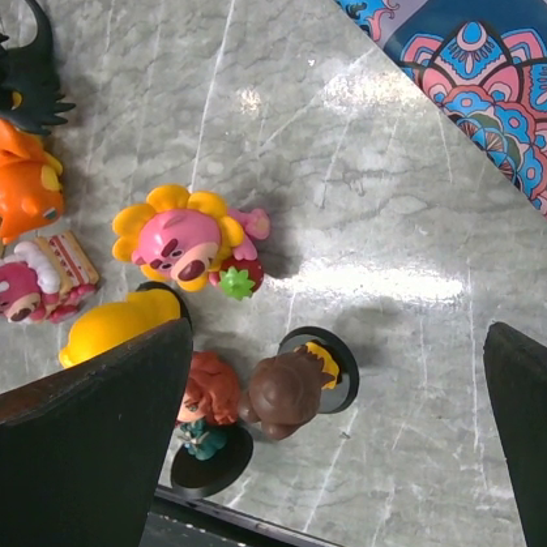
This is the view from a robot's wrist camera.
**How far forward must the end effector still travel before its fingertips draw level with the orange toy at x=24, y=192? (in inches) Spell it out.**
five inches

**Looking at the image, is the orange toy at x=24, y=192 situated on the gripper's left or right?**
left

